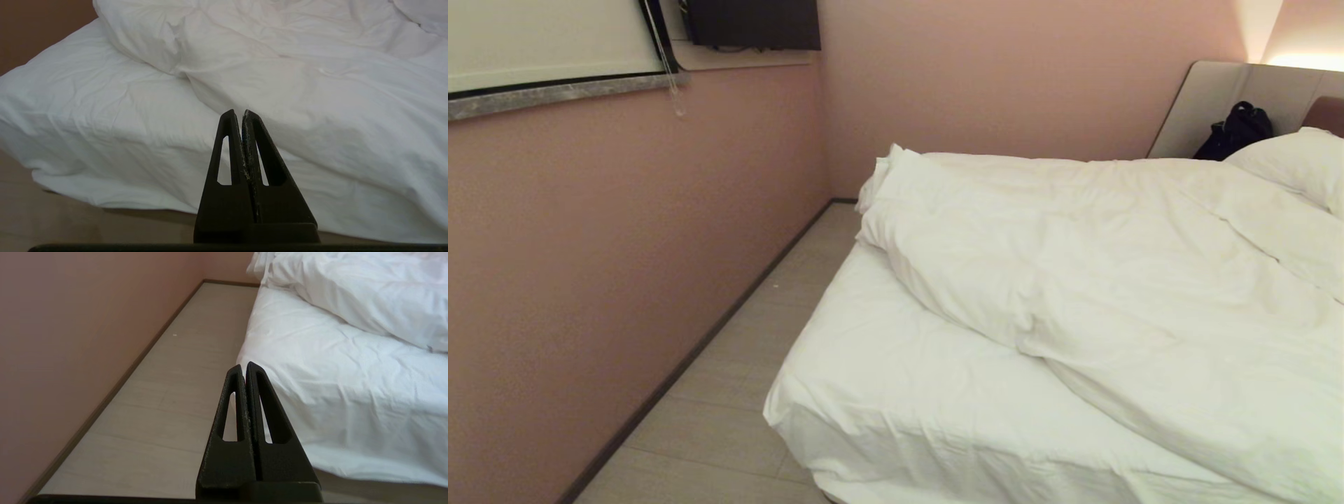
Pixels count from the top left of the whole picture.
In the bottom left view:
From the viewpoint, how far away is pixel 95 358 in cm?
101.7

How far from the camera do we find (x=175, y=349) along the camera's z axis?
152.9cm

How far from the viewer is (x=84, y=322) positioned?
93.2cm

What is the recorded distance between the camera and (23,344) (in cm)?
70.5

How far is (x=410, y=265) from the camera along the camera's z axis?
31.31 inches

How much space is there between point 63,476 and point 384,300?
4.072 feet

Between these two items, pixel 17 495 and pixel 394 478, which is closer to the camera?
pixel 394 478

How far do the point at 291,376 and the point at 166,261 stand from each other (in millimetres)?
1386

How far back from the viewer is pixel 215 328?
69.31 inches

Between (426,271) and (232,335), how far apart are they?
3.641 ft

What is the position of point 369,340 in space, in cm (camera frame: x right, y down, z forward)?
(40.5, -10.3, 64.0)

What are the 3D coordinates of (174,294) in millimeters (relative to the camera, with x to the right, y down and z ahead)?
(-380, -647, 1787)

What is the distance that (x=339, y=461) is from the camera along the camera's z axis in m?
0.629

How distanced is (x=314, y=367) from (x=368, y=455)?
30.1 cm

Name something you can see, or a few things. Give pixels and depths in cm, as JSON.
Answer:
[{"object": "bare sheet", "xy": [334, 393], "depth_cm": 54.5}, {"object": "duvet", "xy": [362, 294], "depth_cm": 64.7}]

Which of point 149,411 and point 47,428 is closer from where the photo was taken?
point 47,428

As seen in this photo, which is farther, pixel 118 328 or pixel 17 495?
pixel 118 328

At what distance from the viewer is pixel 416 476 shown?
600 millimetres
